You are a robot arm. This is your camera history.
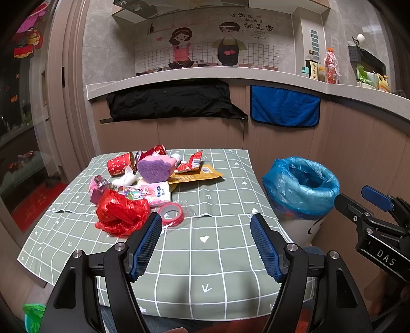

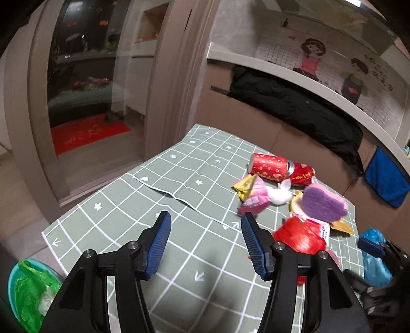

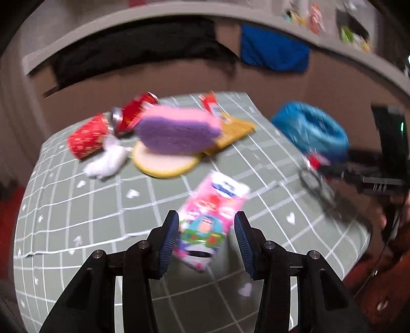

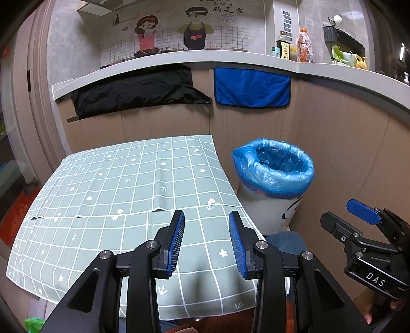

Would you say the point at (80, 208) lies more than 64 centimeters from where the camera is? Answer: No.
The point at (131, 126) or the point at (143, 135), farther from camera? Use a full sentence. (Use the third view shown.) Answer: In terms of distance to the camera, between the point at (131, 126) and the point at (143, 135) the larger belongs to the point at (131, 126).
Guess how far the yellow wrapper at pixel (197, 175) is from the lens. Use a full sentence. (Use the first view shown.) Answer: The yellow wrapper at pixel (197, 175) has a depth from the camera of 40.7 centimeters.
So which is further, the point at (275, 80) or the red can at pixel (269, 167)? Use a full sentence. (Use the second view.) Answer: Of the point at (275, 80) and the red can at pixel (269, 167), the one with the larger depth is the point at (275, 80).
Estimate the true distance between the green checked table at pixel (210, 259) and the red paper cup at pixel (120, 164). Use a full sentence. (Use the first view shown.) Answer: The distance separating the green checked table at pixel (210, 259) and the red paper cup at pixel (120, 164) is roughly 35.9 centimeters.
